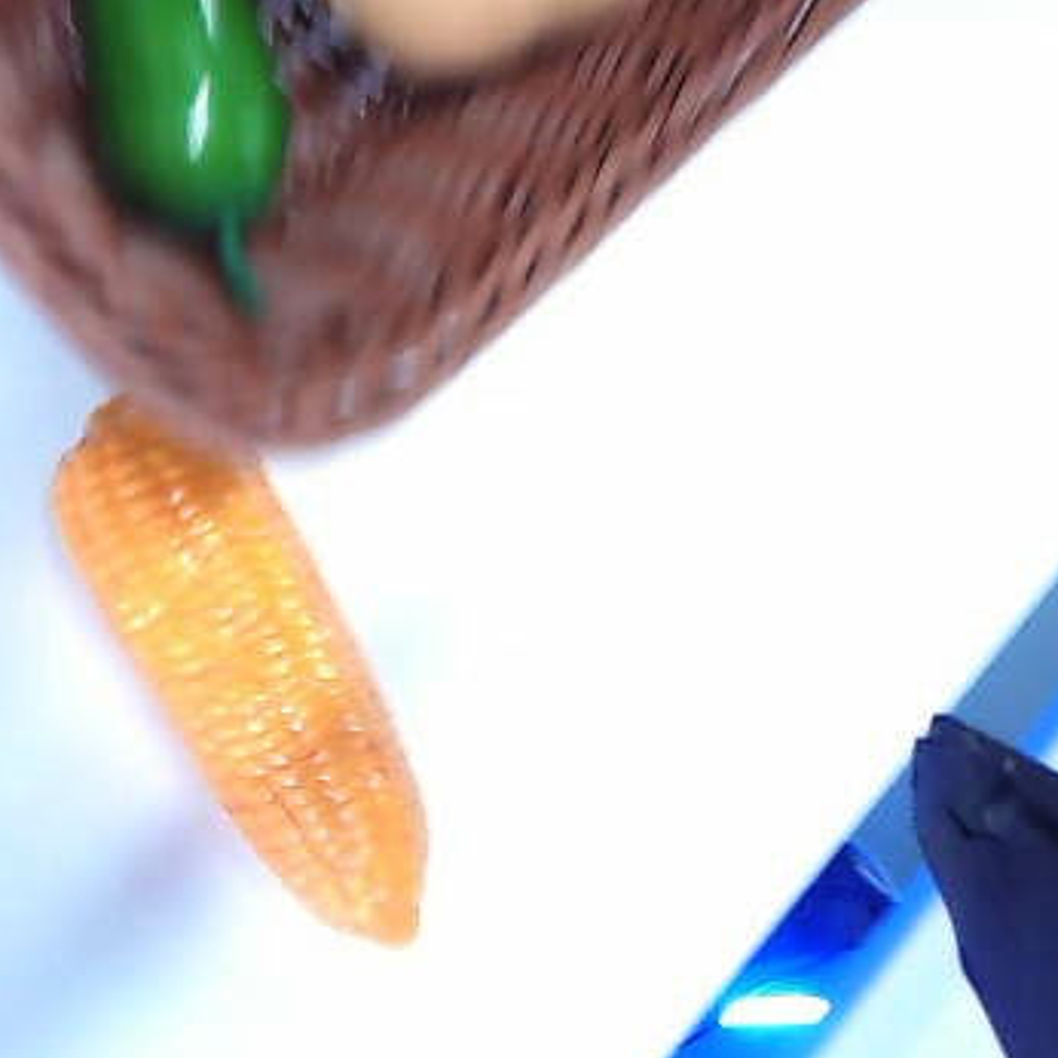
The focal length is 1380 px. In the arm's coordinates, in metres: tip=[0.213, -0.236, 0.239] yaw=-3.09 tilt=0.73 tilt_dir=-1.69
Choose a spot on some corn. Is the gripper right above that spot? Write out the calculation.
Corn: pixel (178, 533)
Going straight down, the gripper lands at: (338, 893)
Offset right in the image ≈ -0.035 m
Offset up in the image ≈ 0.067 m
Image right, in the arm's axes = (cos(yaw), sin(yaw)) = (cos(-3.09), sin(-3.09)) = (-0.999, -0.052)
Image up, in the arm's axes = (-sin(yaw), cos(yaw)) = (0.052, -0.999)
Move = offset right × image right + offset up × image up = -0.035 × (-0.999, -0.052) + 0.067 × (0.052, -0.999) = (0.038, -0.065) m
New position = tip + move = (0.213, -0.236) + (0.038, -0.065) = (0.251, -0.301) m
Length of the move = √(0.038² + (-0.065)²) = 0.075 m
Lined up (within 0.02 m)? 0.075 ≥ 0.02, so no
